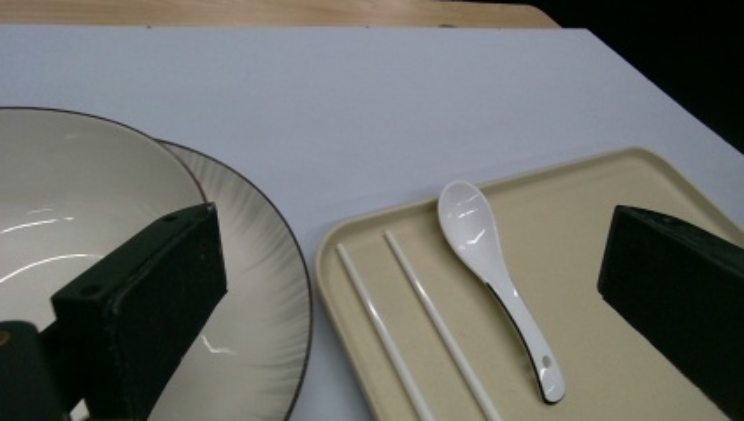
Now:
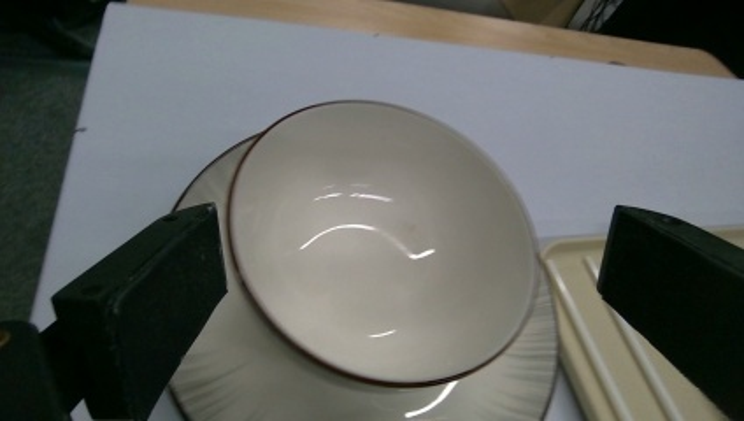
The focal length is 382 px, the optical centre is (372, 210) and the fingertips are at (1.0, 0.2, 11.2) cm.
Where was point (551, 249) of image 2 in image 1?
[337, 232]
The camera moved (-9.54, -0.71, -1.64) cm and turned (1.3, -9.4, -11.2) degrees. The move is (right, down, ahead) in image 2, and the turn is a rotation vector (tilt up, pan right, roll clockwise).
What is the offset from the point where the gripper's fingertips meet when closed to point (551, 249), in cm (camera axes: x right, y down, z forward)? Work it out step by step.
Same point in image 1: (337, 232)
Lens distortion: small
Without the rotation = (337, 232) rotated by (-1.3, 9.4, 11.2) degrees = (395, 240)
Disparity in x = 395 - 551 = -156 px
Pixels from centre = 395 - 372 = 23 px
Depth = (focal length * move right - pixels from centre * move ahead) / disparity = (382 * (-9.54) - 23 * (-1.64)) / (-156) = (-3644.28 - (-37.72)) / (-156) = -3606.56 / (-156) = 23.1 cm
Right of the camera = (x - centre x) * depth / focal length = (551 - 372) * 23.1 / 382 = 10.8 cm
Down from the camera = (y - centre y) * depth / focal length = (249 - 210) * 23.1 / 382 = 2.4 cm
Offset = (right, down, depth) - fingertips = (10.8, 2.4, 23.1) - (1.0, 0.2, 11.2) = (9.8, 2.2, 11.9) cm
Would closing now pinch that exact spot? no
